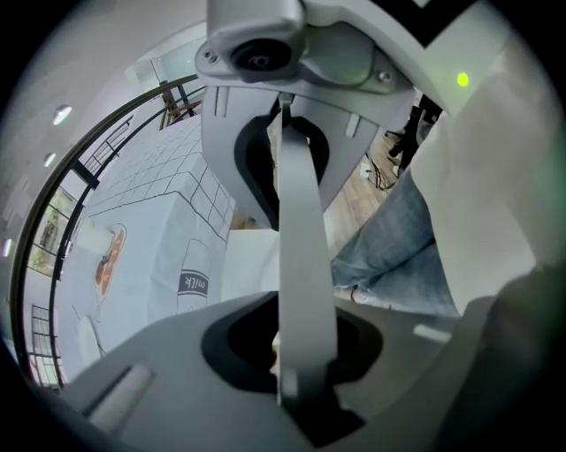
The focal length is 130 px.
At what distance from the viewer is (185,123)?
1.221ft

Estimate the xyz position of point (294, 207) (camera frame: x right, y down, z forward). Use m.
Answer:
(0.005, -0.010, 0.072)

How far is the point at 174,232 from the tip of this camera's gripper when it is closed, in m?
0.193

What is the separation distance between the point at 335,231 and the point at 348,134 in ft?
3.098

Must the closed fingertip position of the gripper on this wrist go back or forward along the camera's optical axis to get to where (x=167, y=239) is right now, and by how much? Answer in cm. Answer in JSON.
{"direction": "forward", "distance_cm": 4.4}

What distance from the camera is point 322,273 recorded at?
0.055m

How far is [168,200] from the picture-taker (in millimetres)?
173

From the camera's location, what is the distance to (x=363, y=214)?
0.986 meters

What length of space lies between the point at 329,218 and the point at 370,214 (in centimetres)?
35.2

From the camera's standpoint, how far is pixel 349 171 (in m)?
0.077

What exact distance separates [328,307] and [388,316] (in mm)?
38

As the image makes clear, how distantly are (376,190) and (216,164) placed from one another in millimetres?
1391

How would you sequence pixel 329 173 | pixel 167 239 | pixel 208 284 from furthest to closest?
pixel 208 284 > pixel 167 239 > pixel 329 173

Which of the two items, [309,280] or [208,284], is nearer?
[309,280]

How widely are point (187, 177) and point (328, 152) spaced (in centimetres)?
24.6

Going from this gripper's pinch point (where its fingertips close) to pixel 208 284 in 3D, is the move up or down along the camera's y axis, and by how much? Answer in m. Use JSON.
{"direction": "down", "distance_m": 0.074}

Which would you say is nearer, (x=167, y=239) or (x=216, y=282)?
(x=167, y=239)

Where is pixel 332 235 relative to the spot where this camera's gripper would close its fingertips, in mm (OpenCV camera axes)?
(327, 25, 820)

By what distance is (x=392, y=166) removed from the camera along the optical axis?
4.202ft

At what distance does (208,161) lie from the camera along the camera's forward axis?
7.1 centimetres

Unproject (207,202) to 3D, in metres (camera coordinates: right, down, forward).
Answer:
(-0.174, -0.048, 0.265)

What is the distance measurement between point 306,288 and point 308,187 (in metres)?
0.056

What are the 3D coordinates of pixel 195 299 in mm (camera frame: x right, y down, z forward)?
(-163, 136, 194)

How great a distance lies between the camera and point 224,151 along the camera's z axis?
0.066 m

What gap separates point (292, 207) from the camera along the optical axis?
2.83 inches

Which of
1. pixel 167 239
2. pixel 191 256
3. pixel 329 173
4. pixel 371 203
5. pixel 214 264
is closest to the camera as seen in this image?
pixel 329 173

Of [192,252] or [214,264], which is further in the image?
[214,264]
